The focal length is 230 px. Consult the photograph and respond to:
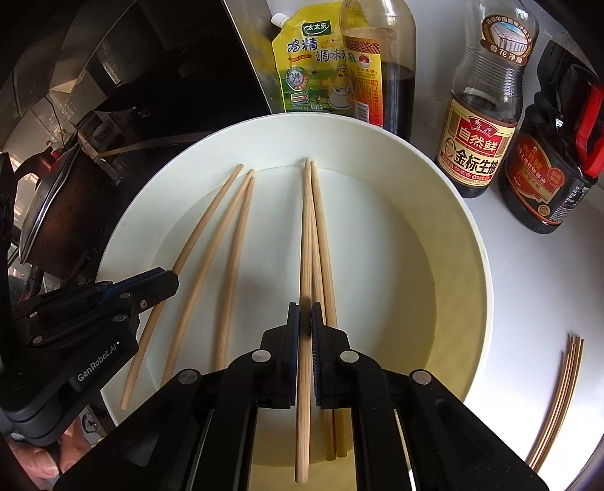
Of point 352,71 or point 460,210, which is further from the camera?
point 352,71

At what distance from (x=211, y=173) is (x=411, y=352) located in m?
0.24

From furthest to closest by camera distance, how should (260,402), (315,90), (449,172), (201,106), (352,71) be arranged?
1. (201,106)
2. (315,90)
3. (449,172)
4. (352,71)
5. (260,402)

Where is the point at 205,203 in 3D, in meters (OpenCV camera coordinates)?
(-0.104, -0.057, 0.225)

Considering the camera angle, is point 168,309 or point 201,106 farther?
point 201,106

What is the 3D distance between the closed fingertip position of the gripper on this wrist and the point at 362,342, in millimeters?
44

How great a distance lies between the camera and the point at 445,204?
0.12 metres

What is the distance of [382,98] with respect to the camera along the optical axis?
16.0cm

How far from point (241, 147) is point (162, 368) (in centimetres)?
21.7

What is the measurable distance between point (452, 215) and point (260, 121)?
0.555ft

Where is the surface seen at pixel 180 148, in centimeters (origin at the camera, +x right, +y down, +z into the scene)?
(-22.9, -20.1, 35.3)

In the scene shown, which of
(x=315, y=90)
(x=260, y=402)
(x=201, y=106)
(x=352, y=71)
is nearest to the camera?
(x=260, y=402)

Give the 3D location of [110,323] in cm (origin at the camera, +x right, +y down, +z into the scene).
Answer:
(-9.1, 3.1, 7.8)

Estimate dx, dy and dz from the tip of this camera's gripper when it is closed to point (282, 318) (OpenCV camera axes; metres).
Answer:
(-0.016, 0.006, 0.029)

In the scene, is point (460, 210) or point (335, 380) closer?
point (335, 380)

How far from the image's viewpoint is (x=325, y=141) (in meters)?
0.18

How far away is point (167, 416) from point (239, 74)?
31.8cm

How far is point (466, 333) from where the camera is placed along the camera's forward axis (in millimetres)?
92

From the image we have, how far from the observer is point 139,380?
5.73 inches

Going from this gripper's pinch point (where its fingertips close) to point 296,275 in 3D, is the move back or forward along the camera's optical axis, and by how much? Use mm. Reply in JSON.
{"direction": "forward", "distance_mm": 41}

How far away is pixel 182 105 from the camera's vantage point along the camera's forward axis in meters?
0.28

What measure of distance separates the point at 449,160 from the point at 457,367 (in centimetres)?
17.5

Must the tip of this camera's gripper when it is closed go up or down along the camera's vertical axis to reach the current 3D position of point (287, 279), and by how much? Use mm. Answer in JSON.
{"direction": "up", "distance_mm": 20}

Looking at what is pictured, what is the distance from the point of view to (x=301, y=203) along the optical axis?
196 mm

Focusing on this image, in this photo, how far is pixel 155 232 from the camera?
207mm

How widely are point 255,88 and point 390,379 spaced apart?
1.021 feet

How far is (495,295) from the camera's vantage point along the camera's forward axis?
0.15m
